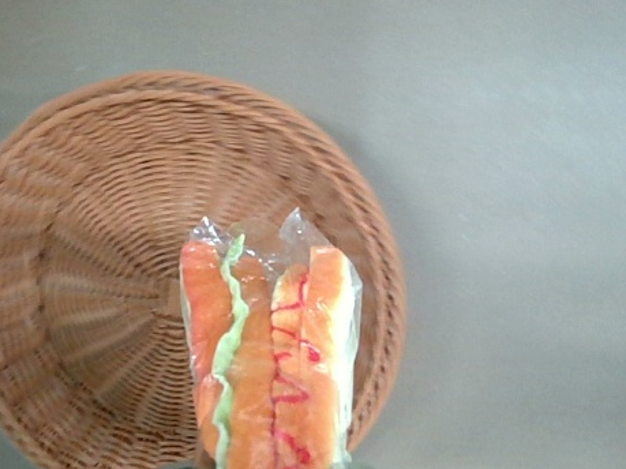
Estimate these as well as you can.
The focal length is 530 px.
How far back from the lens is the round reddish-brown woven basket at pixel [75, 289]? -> That's 14.7 in.
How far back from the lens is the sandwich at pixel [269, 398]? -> That's 4.3 in.
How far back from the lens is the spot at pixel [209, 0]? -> That's 14.3 in.
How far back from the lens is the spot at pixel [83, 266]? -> That's 14.6 in.
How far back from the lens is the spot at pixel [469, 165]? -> That's 14.6 in.
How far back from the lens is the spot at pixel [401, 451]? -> That's 15.6 in.
